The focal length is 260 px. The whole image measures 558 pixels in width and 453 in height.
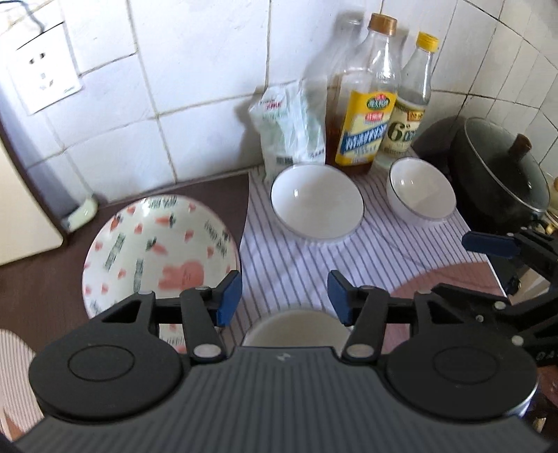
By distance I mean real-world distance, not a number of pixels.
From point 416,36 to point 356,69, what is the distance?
13.8 centimetres

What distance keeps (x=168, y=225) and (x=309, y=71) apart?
286 mm

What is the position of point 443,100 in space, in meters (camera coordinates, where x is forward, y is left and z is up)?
(0.416, -0.330, 0.245)

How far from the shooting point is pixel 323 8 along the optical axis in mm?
236

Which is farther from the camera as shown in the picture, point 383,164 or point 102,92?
point 383,164

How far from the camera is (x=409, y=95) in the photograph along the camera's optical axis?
32.5 cm

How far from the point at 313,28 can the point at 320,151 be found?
0.185 m

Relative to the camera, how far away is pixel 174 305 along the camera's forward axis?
0.087m

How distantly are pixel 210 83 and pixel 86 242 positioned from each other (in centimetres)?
30.8

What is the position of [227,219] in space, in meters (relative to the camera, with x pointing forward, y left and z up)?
(0.365, 0.081, 0.001)

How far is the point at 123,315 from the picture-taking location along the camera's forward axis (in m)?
0.075

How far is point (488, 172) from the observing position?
12.84 inches

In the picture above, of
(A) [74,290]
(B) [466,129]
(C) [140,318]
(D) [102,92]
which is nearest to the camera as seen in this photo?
(C) [140,318]

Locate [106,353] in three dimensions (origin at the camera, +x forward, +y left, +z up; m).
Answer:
(0.050, 0.047, -0.036)

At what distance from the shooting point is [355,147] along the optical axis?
1.190 ft

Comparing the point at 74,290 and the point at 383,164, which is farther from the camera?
the point at 383,164

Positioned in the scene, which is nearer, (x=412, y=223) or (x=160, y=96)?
(x=160, y=96)

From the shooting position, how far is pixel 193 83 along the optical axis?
281mm

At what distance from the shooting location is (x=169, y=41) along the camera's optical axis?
22.1 cm

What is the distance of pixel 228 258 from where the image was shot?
0.950ft

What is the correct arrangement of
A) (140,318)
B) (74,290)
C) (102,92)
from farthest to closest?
(74,290)
(102,92)
(140,318)

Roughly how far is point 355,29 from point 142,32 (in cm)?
26.5

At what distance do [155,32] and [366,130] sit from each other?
305 mm
